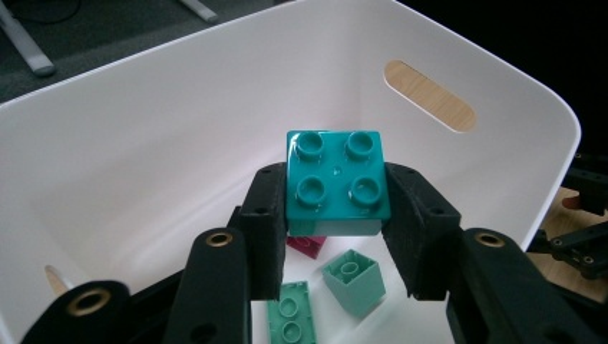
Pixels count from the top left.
### Can I get the width of the pale green brick at [353, 280]?
approx. 4.0 cm

### I'd like to know which is nearer the camera: the pale green brick at [353, 280] or the teal four-stud brick at [336, 182].
the teal four-stud brick

### What's the camera depth reading for the green flat brick at [290, 314]?
approx. 21.6 cm

### Tell me the distance from the camera to the slot handle.
approx. 40.9 cm

